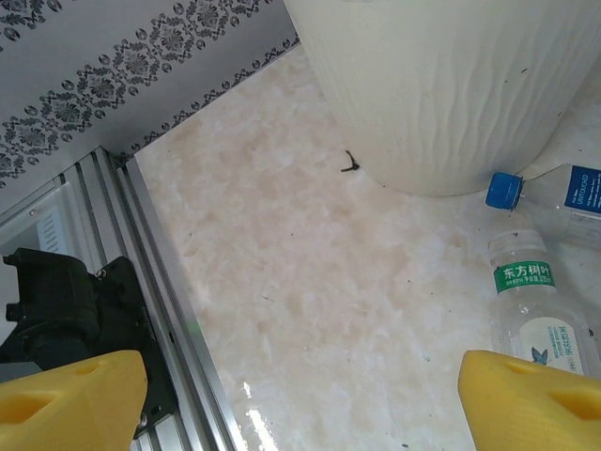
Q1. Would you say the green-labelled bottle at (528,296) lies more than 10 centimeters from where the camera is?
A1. Yes.

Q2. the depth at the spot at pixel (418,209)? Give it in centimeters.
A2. Approximately 36.9 centimeters.

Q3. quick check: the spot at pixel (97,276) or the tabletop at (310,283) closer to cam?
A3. The tabletop at (310,283).

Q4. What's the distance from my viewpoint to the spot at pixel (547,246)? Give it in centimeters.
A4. Approximately 31.9 centimeters.

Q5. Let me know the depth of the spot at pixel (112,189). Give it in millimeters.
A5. Approximately 524 millimeters.

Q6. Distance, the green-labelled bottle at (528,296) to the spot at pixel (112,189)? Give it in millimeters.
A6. Approximately 516 millimeters.

